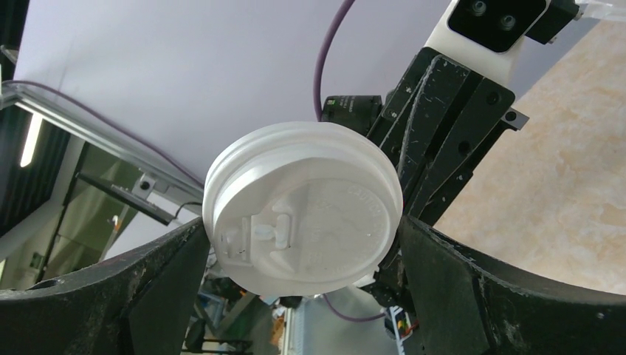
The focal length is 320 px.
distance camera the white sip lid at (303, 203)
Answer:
~13.0 cm
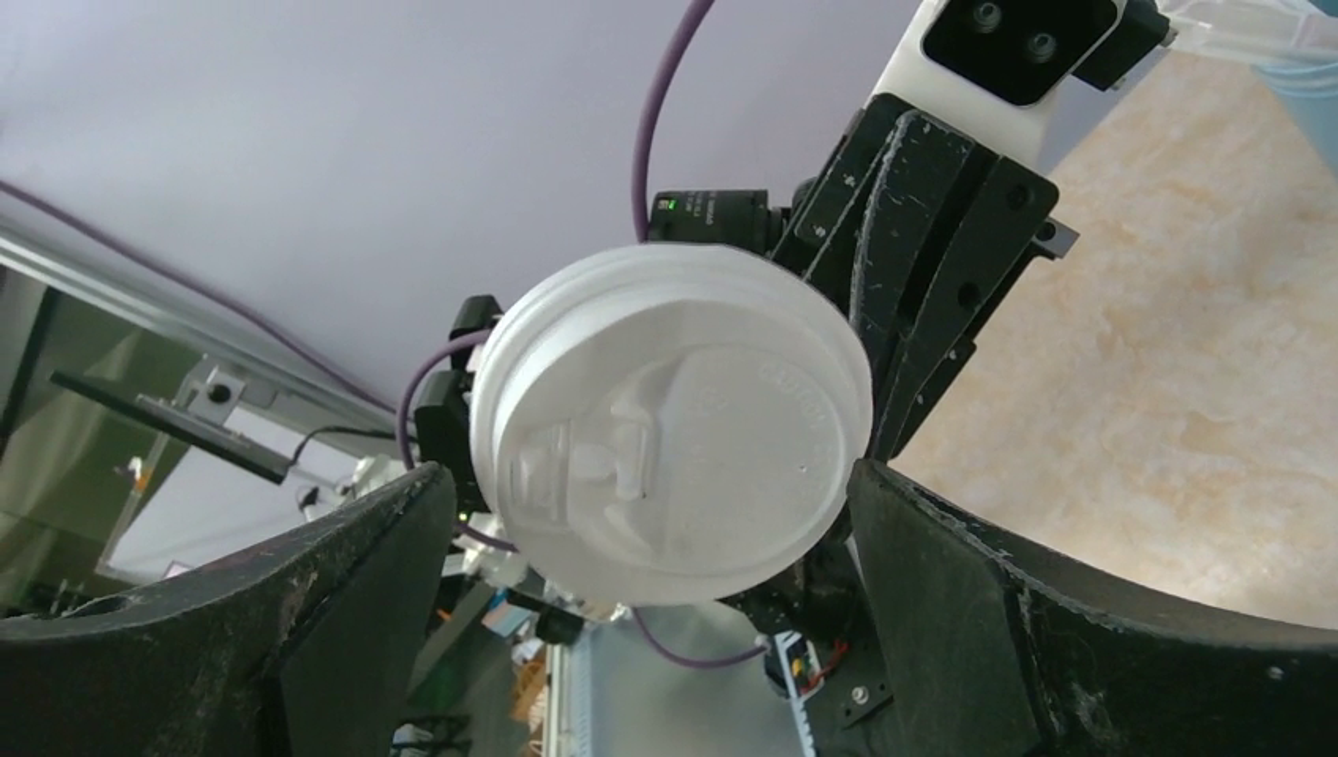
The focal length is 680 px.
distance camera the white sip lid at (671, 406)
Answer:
~12.9 cm
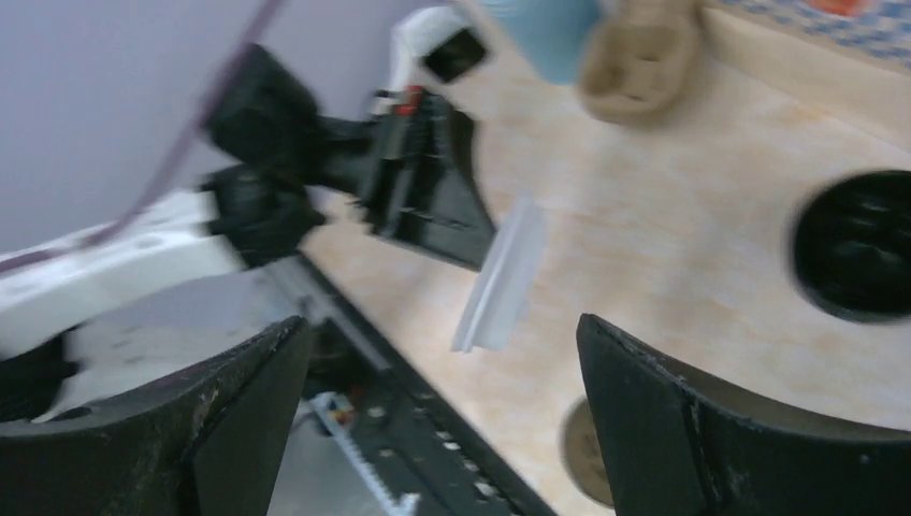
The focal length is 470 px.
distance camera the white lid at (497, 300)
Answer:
~20.1 cm
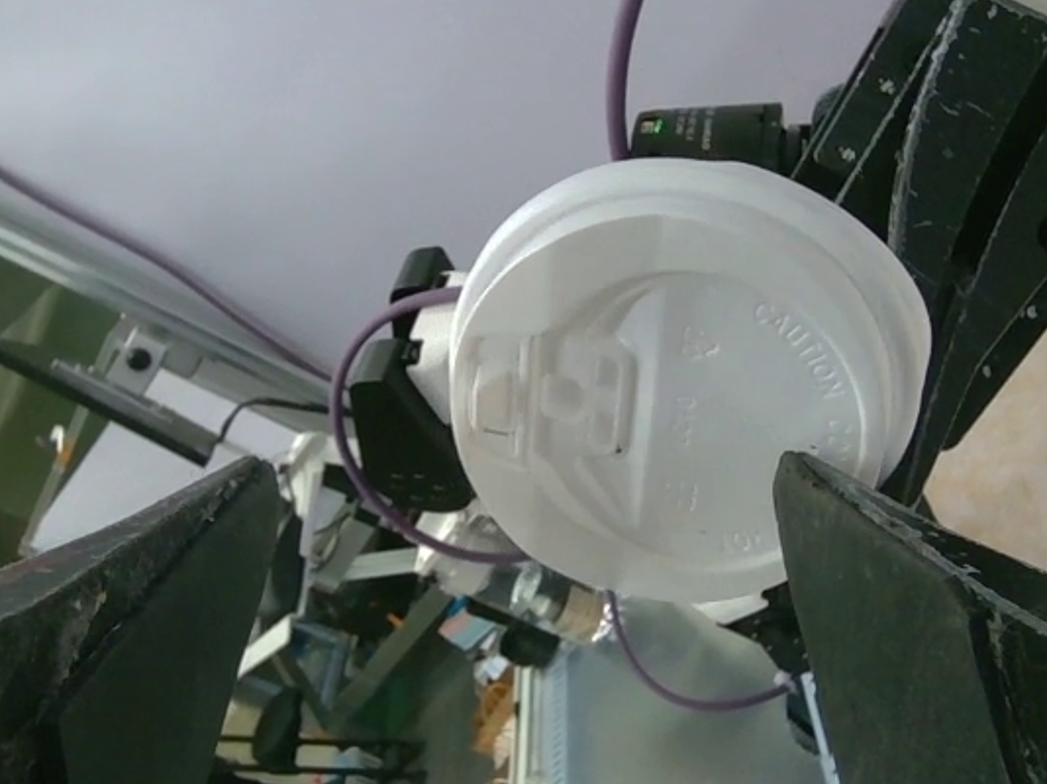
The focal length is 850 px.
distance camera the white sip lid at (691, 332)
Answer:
~14.3 cm
